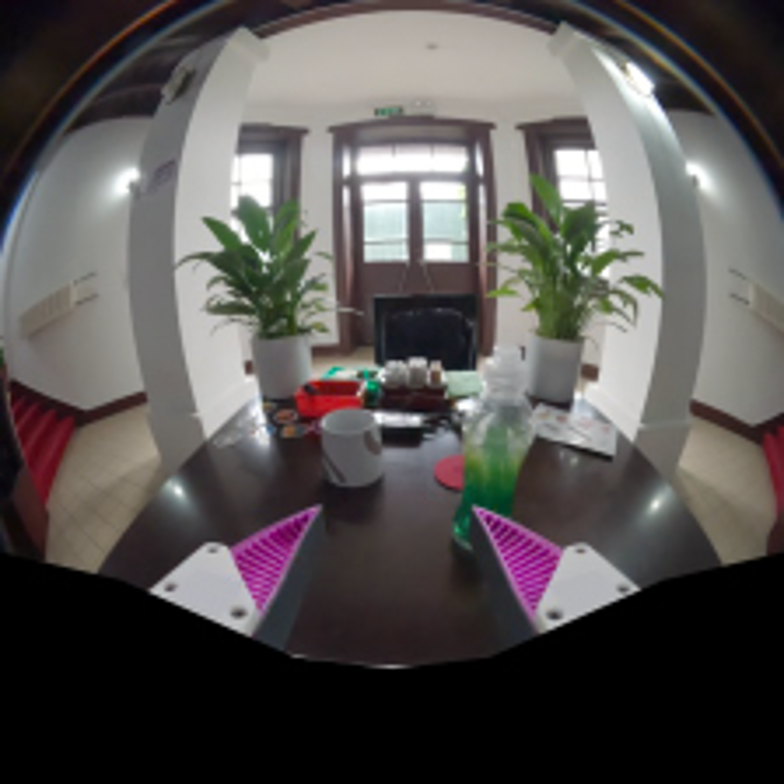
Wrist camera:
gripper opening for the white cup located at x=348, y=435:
3 in
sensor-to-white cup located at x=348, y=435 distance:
16 in
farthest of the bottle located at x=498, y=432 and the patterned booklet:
the patterned booklet
